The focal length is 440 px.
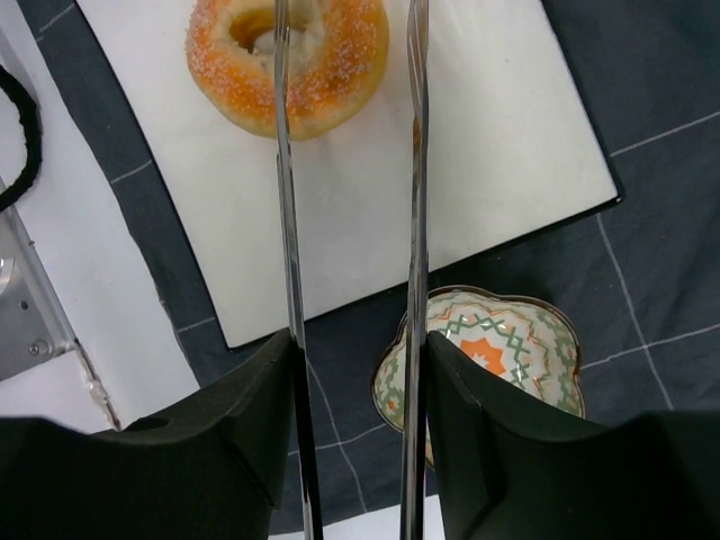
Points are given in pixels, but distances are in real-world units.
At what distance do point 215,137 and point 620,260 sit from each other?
22.0 cm

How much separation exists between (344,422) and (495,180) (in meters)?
0.160

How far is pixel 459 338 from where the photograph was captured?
203 mm

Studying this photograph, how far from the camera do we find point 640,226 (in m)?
0.214

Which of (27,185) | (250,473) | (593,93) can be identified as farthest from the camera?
(27,185)

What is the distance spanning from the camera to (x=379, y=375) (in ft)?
0.720

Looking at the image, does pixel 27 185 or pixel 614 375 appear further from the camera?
pixel 27 185

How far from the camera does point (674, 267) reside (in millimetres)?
213

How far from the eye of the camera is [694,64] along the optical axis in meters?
0.197

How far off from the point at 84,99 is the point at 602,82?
285 millimetres

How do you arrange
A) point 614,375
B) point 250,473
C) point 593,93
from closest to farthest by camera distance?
1. point 250,473
2. point 593,93
3. point 614,375

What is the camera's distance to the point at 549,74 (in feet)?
0.670

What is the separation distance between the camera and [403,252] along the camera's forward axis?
0.229 m

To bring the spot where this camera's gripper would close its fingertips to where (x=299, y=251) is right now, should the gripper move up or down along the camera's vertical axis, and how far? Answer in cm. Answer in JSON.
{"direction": "up", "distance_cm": 3.5}

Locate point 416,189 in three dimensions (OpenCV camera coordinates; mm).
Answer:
(25, -44, 226)

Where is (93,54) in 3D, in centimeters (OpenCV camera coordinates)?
(-15.9, -12.8, 25.4)

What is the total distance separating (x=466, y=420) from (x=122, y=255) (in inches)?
10.44

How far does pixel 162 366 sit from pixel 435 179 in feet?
0.689

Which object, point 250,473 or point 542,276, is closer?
point 250,473

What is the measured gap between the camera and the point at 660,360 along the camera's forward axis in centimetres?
22.1

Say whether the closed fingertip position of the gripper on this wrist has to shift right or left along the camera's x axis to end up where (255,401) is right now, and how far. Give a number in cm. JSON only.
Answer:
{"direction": "left", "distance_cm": 2.1}

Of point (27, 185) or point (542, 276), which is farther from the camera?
point (27, 185)

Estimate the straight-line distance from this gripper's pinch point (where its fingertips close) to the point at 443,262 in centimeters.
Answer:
9.2

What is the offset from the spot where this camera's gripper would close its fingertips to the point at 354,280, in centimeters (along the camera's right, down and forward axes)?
(-0.4, -1.9, 8.7)

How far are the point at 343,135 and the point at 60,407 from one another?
27.2cm

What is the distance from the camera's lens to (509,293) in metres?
0.230

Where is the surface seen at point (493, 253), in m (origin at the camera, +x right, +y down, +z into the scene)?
(0.062, -0.011, 0.221)
